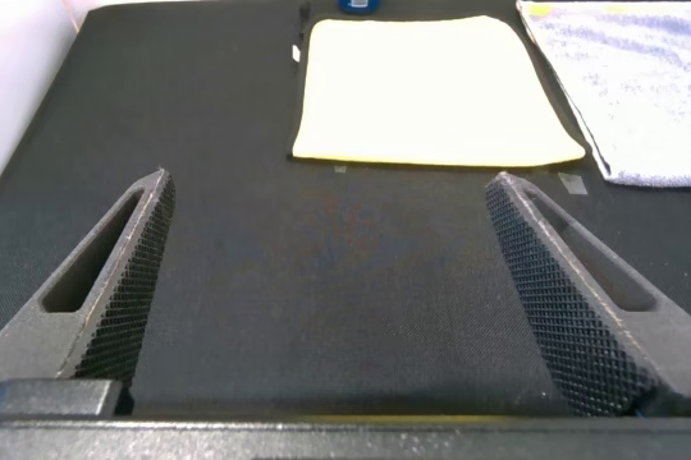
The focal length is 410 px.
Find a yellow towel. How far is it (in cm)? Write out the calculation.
Location: (424, 95)
Opposite edges: (305, 91), (543, 91)
Apparent span = 543 - 305 = 238 px
True span: about 29.6 cm
Depth = focal length * true span / apparent span = 410 * 29.6 / 238 = 51.0 cm
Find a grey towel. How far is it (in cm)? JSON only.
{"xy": [626, 50], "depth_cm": 55.8}
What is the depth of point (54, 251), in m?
0.391
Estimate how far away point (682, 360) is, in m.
0.067
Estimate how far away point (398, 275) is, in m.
0.364
